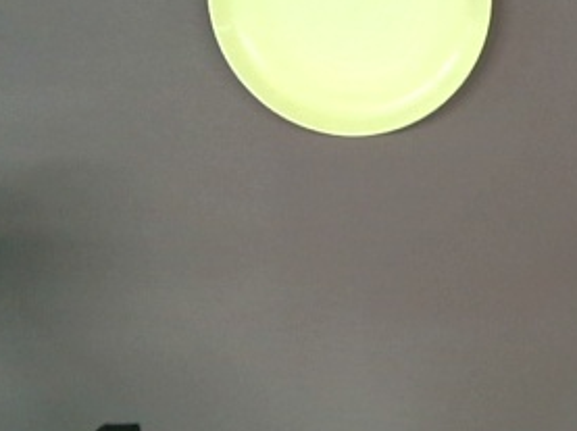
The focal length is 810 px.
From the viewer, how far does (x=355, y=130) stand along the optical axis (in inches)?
21.73

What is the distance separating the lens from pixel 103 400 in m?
0.694

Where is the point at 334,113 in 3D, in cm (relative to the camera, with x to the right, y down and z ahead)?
(3.2, -7.0, 55.5)

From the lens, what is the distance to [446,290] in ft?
1.948

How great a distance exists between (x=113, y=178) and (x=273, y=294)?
14.5 centimetres

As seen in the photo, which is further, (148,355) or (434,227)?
(148,355)

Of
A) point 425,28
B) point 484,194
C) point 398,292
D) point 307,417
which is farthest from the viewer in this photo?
point 307,417

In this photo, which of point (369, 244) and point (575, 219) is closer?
point (575, 219)

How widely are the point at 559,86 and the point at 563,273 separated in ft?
0.460

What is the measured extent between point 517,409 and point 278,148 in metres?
0.273

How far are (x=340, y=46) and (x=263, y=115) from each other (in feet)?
0.247

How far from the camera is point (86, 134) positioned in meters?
0.611

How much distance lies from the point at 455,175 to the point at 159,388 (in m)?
0.295

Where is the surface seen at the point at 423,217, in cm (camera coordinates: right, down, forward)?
(9.8, 0.2, 57.7)

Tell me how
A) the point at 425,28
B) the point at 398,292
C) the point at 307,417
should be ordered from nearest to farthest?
the point at 425,28 < the point at 398,292 < the point at 307,417

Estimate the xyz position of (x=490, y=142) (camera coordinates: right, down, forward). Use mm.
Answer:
(140, -50, 546)

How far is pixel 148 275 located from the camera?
64.3cm

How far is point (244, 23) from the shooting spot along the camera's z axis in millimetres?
549

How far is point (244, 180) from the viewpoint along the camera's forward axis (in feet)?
1.960

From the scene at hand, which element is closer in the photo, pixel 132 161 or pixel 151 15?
pixel 151 15

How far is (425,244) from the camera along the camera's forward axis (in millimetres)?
584

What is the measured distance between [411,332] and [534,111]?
0.193 m

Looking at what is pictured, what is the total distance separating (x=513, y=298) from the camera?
0.585 metres
